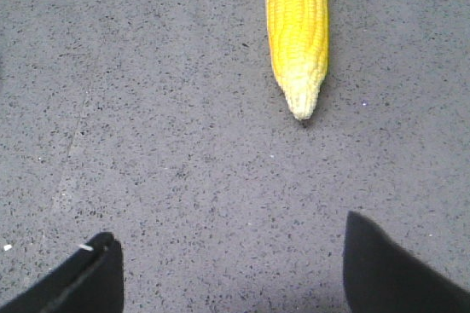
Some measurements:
- How far is it from the fingertips to the corn?
- Around 248 mm, I'd say.
